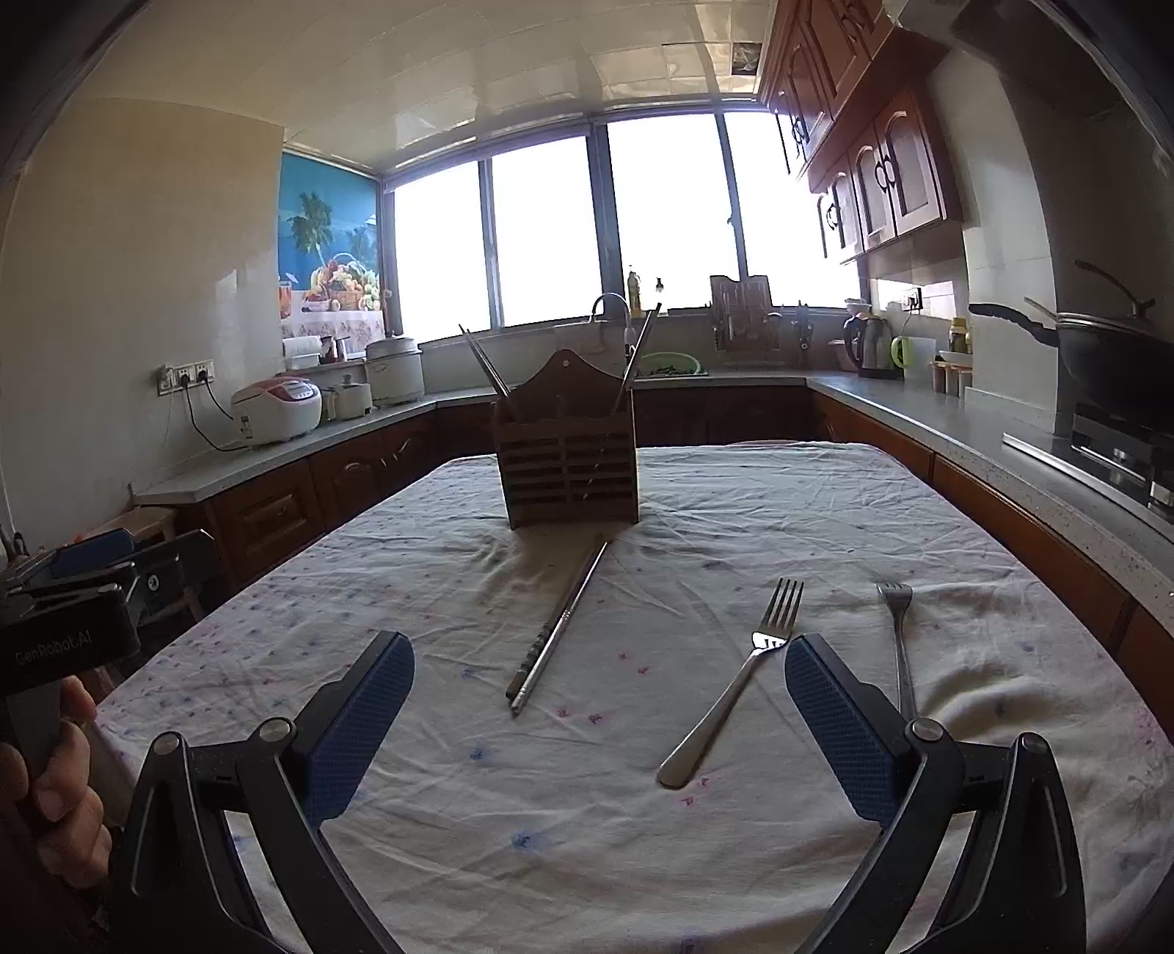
Question: Which fits the blank to make this true, closer to or farther from: 'the silver fork @ (772, 634) is ___ the camera than the fork handle @ (674, 773)'?
Answer: farther from

Question: Suppose you list the objects from nearest to farthest relative to the camera. Is the fork handle @ (674, 773) listed later than the silver fork @ (772, 634)?
Answer: no

